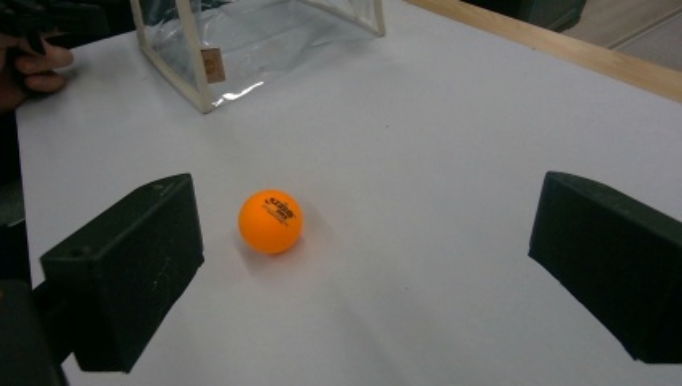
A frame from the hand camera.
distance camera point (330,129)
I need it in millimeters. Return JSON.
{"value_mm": 315}

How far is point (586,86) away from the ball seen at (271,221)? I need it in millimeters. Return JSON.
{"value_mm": 325}

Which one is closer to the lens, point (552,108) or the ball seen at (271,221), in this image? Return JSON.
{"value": "ball seen at (271,221)"}

